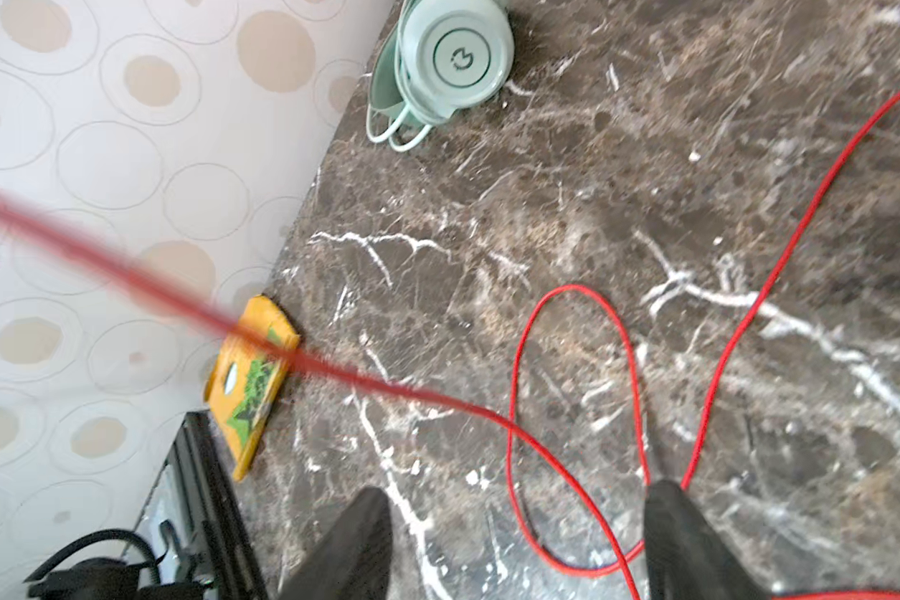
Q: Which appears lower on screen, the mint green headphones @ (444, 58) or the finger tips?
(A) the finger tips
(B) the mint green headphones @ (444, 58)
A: (A) the finger tips
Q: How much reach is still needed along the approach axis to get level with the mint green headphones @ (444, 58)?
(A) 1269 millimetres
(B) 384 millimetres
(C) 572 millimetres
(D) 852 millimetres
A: (B) 384 millimetres
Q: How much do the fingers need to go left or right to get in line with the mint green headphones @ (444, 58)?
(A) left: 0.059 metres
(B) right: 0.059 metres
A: (A) left: 0.059 metres
